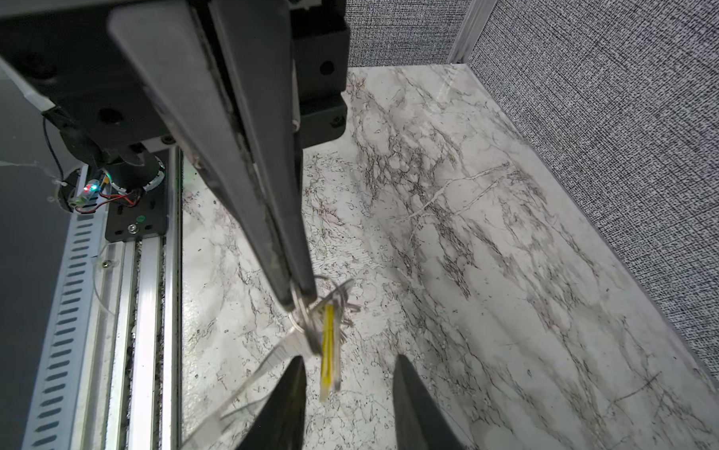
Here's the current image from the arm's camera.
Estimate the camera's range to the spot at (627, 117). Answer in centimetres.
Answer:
48.5 centimetres
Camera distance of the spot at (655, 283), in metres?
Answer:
0.485 metres
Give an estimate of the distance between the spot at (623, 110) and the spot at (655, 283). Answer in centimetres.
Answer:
29.0 centimetres
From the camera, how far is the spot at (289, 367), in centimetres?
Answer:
8.5 centimetres
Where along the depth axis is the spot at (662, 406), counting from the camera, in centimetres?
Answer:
38.4 centimetres
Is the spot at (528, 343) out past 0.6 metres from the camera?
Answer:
no
